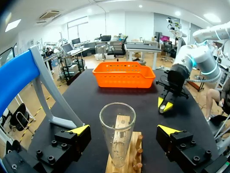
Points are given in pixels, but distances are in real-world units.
Kindly provide the distance between pixel (70, 127) and pixel (188, 71). Reply in plain English.
47.9cm or so.
Pixel (148, 89) and pixel (101, 102): distance? Reply in plain English.
Somewhere around 23.0cm.
Tell me the distance from the camera to pixel (101, 102). Reply in plain English.
36.9cm.
Could you tell me how far apart pixel (134, 157) and pixel (71, 36) really are? Reply in plain English.
It comes to 666.0cm.
How big is the depth gap between pixel (71, 36) and pixel (188, 71)? Reply in plain English.
My estimate is 467.2cm.
Distance of pixel (164, 57) from the lens? Reply in plain English.
I'd estimate 370.4cm.
Check if pixel (70, 127) is closer to camera than pixel (148, 89). (Y/N)
Y
Say the depth of pixel (134, 157). Reply in plain English.
Estimated at 16.7cm.
